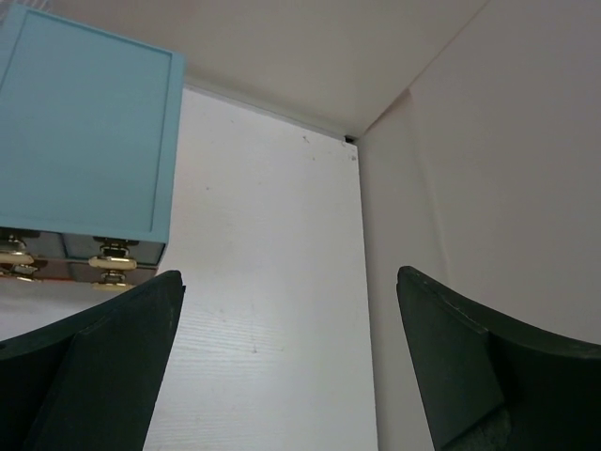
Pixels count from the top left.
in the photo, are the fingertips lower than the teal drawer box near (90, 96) yes
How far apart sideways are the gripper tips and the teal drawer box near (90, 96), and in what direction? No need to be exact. 8 inches to the left
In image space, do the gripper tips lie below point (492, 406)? no
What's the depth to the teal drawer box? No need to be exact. approx. 14 inches
